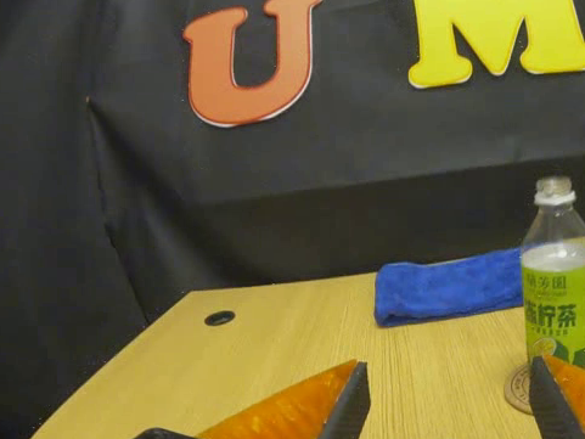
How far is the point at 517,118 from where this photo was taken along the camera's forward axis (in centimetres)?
53.8

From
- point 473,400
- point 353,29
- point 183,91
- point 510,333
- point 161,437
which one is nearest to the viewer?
point 161,437

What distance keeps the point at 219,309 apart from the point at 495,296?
46.4 centimetres

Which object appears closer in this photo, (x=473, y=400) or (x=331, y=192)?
(x=473, y=400)

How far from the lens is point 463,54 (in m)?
0.56

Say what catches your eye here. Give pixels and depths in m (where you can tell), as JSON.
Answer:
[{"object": "round coaster", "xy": [518, 390], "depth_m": 0.261}, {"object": "clear water bottle", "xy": [560, 297]}, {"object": "folded blue towel", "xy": [457, 287], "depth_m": 0.488}]

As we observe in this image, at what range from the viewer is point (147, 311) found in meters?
0.89

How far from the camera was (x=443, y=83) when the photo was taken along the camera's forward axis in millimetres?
583

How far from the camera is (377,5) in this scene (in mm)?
609

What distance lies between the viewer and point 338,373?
0.14 m

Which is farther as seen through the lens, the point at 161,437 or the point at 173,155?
the point at 173,155

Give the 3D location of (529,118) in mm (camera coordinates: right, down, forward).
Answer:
(378, -194, 530)

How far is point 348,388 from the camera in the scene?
4.95 inches

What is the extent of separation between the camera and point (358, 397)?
0.420 feet

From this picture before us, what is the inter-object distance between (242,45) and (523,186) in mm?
622

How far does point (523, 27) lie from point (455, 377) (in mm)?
633

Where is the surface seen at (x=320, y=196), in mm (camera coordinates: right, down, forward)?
(49, -46, 682)

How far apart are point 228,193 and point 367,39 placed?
413mm
